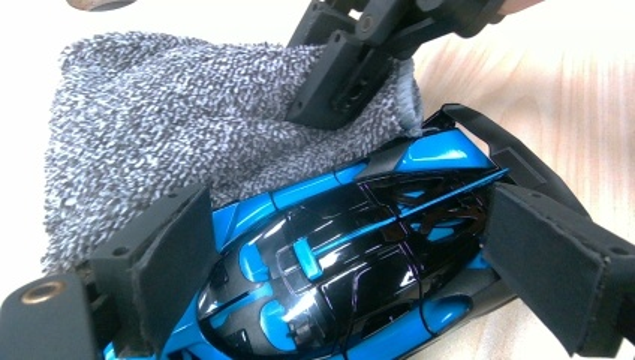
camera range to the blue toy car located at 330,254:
8.8 centimeters
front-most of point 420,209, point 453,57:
point 420,209
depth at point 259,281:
9.1 centimeters
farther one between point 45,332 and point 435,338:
point 435,338
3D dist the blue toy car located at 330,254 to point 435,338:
3.7 centimeters
